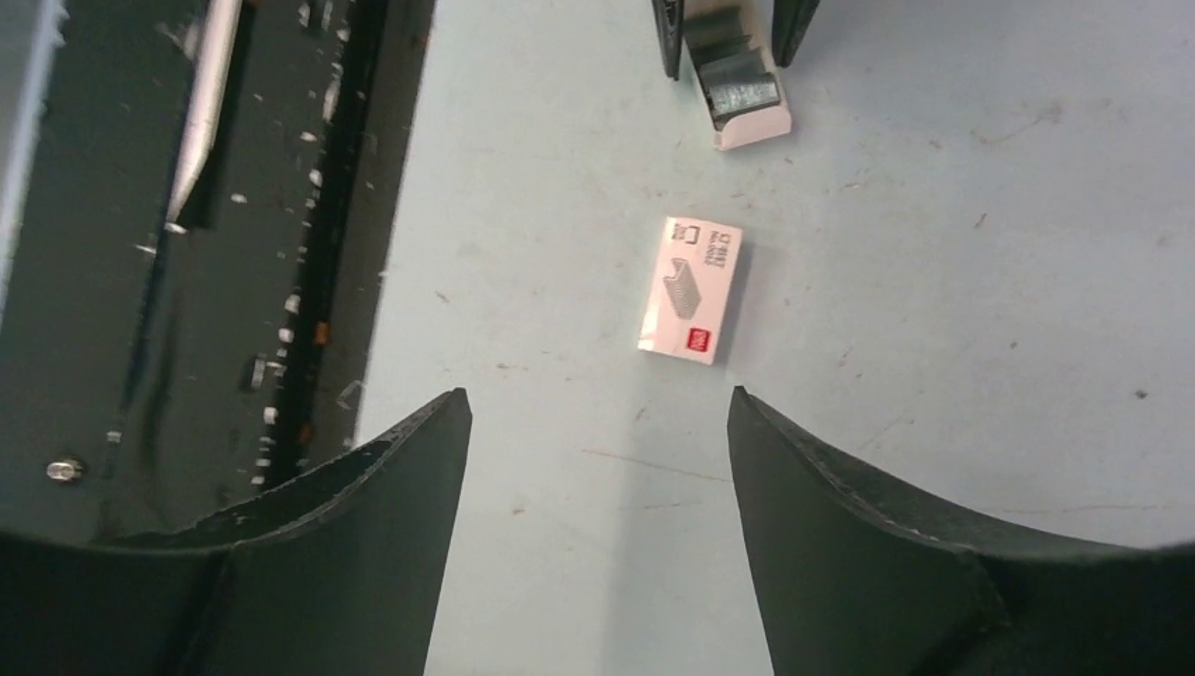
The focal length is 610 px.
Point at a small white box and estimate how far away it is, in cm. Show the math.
Location: (699, 242)
Opposite edges: (675, 355), (706, 221)
Span in pixels = √((706 - 675)² + (355 - 221)²) = 138 px
Physical span ≈ 5.4 cm
Distance = focal length × physical span / span in pixels = 610 × 5.4 / 138 = 23.9 cm
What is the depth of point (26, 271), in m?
0.248
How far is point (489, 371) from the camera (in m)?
0.252
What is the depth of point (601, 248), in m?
0.254
